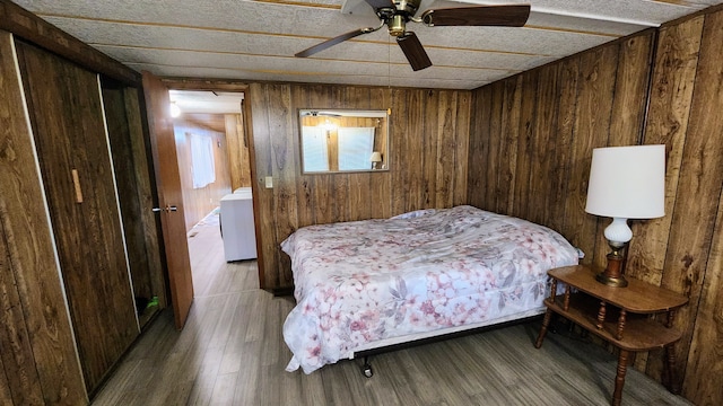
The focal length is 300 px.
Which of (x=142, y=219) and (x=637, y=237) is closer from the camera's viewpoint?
(x=637, y=237)

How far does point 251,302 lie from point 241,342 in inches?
25.3

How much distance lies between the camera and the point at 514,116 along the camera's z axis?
284 cm

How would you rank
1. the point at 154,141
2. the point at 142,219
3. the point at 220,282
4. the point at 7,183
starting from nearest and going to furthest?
the point at 7,183
the point at 154,141
the point at 142,219
the point at 220,282

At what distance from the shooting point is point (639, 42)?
186cm

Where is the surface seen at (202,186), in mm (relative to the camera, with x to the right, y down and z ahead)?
(-3667, -378, 6824)

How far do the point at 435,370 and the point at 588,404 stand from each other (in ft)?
2.75

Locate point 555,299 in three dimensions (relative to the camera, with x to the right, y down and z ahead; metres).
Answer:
(1.35, 0.67, 2.05)

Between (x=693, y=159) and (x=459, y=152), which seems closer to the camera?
(x=693, y=159)

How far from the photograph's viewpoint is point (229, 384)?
1864mm

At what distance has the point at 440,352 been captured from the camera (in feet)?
7.04

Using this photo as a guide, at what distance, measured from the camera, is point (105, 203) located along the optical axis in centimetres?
206

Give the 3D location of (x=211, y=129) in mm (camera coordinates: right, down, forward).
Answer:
(-3860, -1908, 7617)

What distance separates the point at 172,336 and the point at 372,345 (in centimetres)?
167

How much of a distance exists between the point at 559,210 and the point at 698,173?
86cm

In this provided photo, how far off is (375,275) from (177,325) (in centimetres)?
178

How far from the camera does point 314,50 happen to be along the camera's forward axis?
1491 mm

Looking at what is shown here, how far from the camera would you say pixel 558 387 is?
1.79 m

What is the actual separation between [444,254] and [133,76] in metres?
2.89

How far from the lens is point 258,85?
9.39 ft

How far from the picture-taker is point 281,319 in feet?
8.54

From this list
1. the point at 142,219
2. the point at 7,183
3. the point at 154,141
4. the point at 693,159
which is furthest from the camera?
the point at 142,219
